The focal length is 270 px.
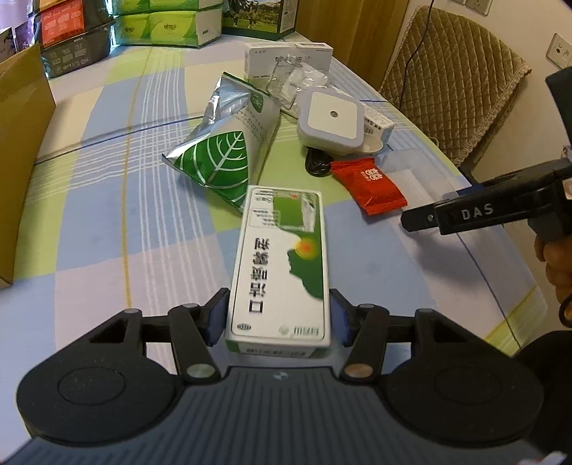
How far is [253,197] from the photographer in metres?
0.181

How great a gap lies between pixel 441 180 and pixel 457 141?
1.632 feet

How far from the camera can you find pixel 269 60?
0.964 feet

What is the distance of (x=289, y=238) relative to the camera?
165 millimetres

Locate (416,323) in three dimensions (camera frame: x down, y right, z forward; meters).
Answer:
(0.032, 0.047, 0.084)

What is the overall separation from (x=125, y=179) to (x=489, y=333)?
36.9 cm

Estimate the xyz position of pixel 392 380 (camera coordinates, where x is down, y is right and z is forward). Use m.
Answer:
(0.036, 0.026, 0.054)

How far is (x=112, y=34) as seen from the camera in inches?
16.36

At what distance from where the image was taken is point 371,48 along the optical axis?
76.2cm

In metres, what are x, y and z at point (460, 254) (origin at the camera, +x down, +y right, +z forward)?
(0.022, 0.169, 0.221)

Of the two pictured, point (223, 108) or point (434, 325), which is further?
point (223, 108)

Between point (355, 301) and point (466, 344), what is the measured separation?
125 millimetres

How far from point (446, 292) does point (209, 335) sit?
0.636 feet

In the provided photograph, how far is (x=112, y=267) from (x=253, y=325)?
0.410ft

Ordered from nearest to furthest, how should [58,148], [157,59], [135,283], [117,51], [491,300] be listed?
[135,283] < [491,300] < [58,148] < [157,59] < [117,51]

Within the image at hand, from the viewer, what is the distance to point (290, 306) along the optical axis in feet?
0.453

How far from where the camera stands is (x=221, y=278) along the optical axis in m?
0.183

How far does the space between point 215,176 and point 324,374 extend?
0.179m

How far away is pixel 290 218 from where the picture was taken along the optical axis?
0.572ft

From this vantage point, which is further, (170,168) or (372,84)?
(372,84)

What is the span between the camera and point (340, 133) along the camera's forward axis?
238mm

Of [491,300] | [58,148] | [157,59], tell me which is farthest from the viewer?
[157,59]

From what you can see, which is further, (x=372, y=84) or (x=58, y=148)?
(x=372, y=84)
